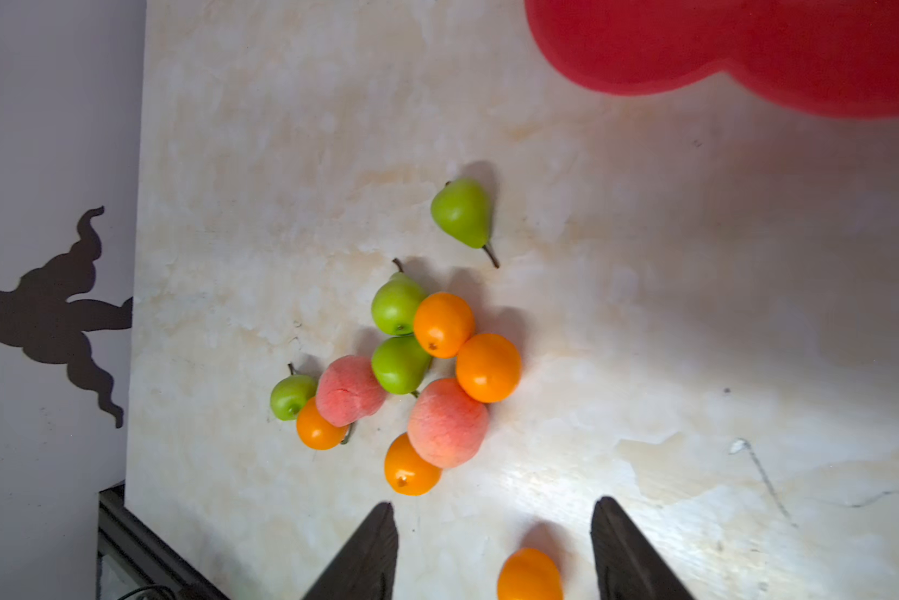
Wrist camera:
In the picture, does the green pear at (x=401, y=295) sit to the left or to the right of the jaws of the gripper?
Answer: left
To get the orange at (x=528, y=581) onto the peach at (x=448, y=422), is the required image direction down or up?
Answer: up
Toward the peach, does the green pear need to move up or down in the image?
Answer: down
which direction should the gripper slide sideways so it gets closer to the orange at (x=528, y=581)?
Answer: right
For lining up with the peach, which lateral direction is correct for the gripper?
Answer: left
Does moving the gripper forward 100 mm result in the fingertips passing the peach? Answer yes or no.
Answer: yes
